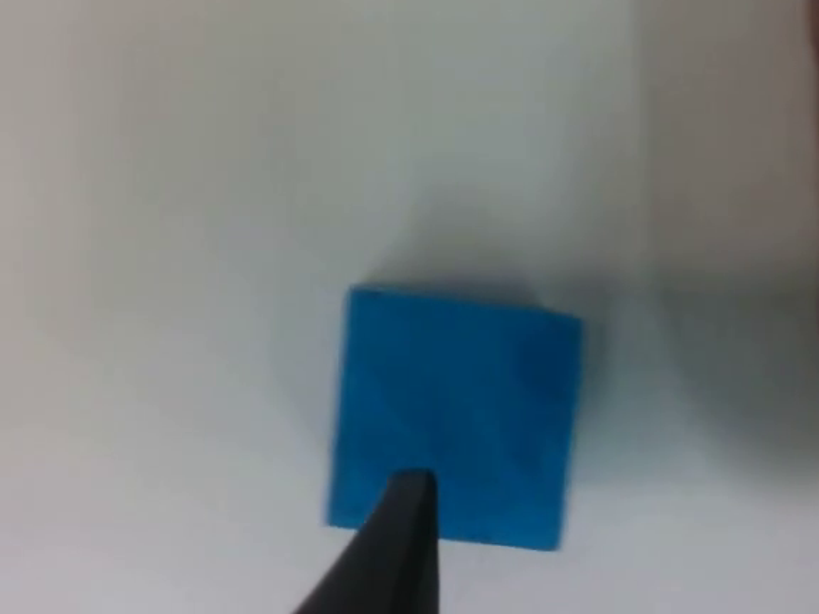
[request] is the blue cube thinner than 2.2cm across
[reply] No.
[request] Can you tell how far the blue cube is from the camera?
[reply] I'd say 18.0cm.
